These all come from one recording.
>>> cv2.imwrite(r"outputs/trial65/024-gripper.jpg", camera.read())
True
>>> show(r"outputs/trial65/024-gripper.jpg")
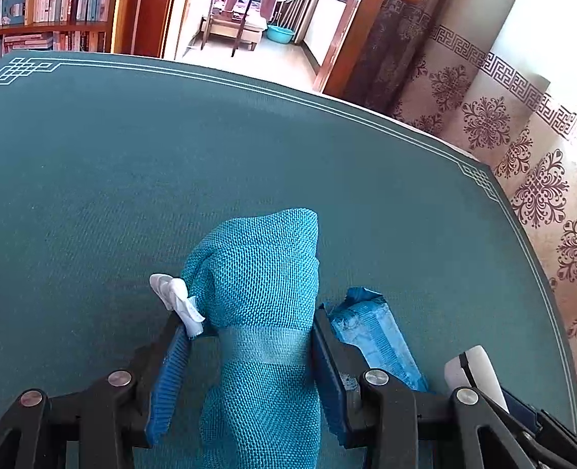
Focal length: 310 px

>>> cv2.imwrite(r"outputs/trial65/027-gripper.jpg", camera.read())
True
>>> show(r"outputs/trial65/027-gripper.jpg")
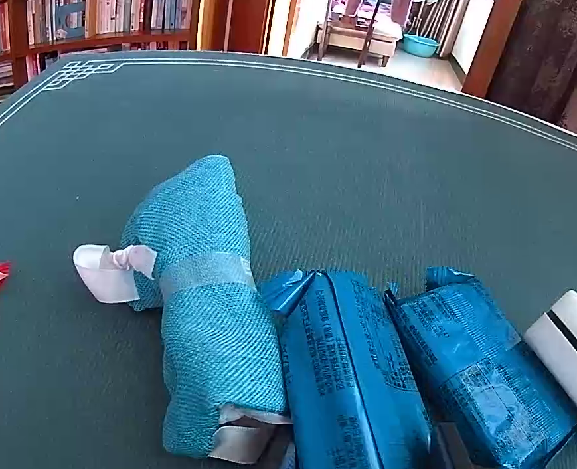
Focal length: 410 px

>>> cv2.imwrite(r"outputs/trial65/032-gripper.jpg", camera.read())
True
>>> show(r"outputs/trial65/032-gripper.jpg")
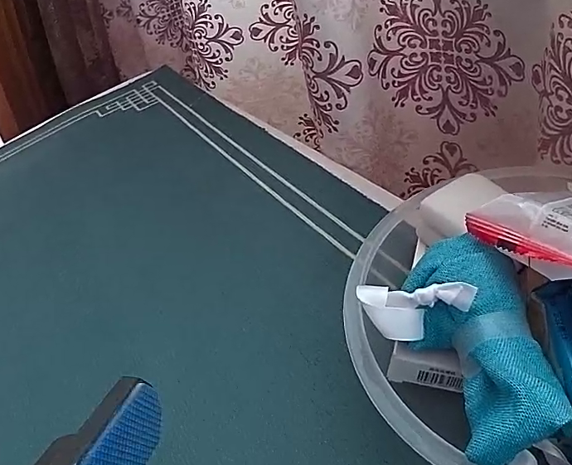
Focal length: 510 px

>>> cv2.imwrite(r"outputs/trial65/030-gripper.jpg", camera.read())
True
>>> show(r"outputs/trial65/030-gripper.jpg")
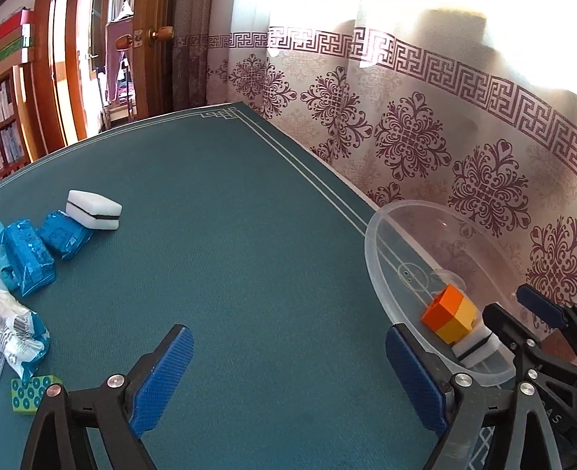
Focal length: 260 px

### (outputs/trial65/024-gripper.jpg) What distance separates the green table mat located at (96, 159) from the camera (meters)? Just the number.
0.189

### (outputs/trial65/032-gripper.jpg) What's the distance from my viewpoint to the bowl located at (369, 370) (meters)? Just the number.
0.210

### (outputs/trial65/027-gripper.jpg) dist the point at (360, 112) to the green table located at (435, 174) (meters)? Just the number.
0.088

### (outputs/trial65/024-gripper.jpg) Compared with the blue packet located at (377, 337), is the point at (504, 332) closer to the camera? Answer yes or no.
no

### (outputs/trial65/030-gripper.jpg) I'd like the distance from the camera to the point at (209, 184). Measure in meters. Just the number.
0.306

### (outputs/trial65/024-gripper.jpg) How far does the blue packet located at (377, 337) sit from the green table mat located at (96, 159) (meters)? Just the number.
0.215

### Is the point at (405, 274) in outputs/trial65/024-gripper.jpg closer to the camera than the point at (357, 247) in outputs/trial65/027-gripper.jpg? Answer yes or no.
no

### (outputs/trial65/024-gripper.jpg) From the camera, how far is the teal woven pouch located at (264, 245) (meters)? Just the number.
0.105

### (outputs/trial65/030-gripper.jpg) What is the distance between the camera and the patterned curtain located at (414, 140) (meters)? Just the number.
0.333

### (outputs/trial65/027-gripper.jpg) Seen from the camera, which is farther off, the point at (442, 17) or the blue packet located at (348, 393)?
point at (442, 17)

